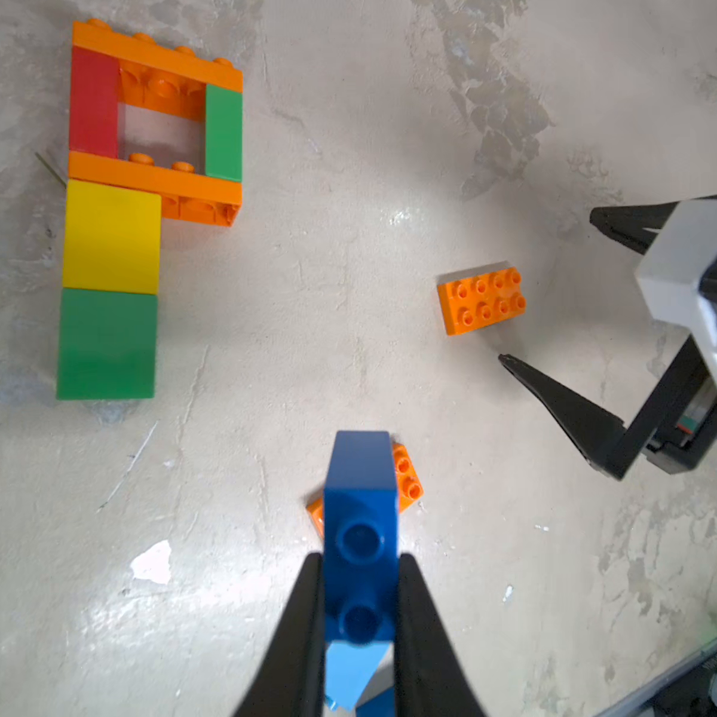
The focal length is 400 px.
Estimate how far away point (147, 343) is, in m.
0.156
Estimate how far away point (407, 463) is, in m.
0.228
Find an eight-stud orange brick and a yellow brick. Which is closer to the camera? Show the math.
Eight-stud orange brick: pixel (480, 302), depth ~ 26.2 cm
Yellow brick: pixel (112, 236), depth ~ 15.4 cm
Depths: 15.4 < 26.2
Closer: yellow brick
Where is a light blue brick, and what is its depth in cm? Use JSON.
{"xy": [348, 670], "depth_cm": 20.1}
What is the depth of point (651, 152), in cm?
38.1
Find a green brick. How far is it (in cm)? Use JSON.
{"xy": [107, 344], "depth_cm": 15.1}
